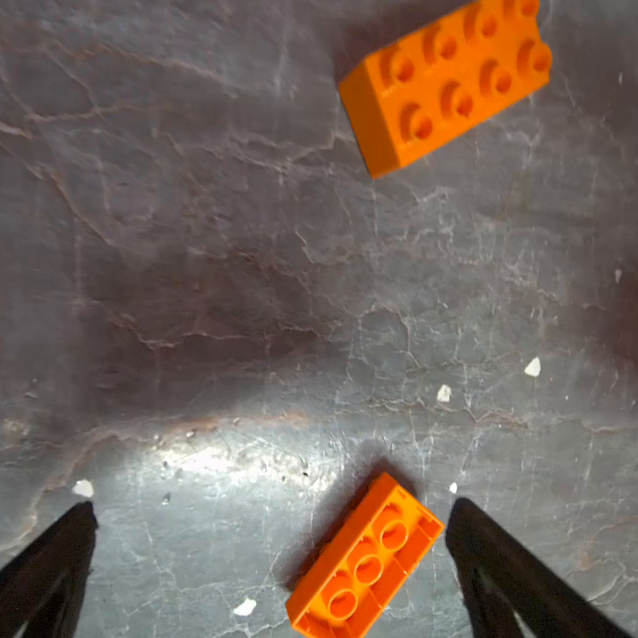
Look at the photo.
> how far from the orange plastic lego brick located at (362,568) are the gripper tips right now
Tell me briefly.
roughly 81 mm
